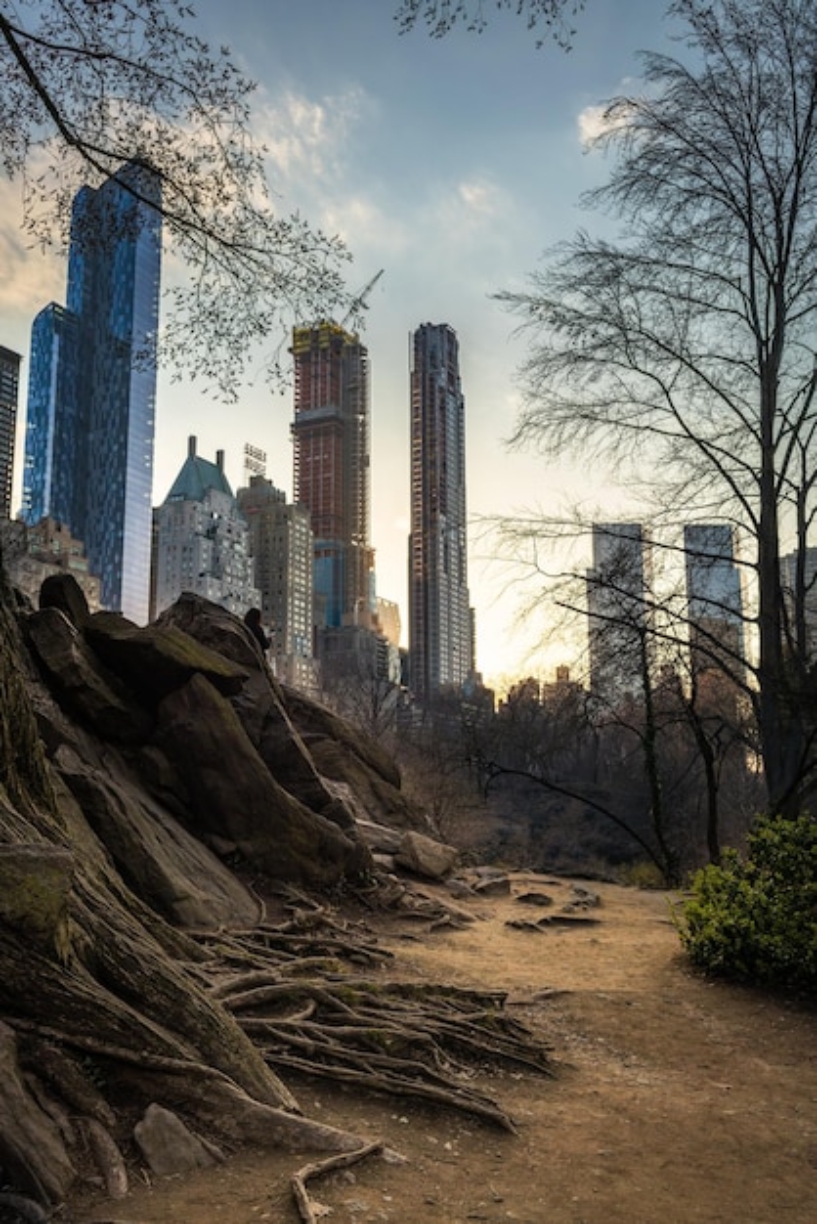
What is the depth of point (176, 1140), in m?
3.162
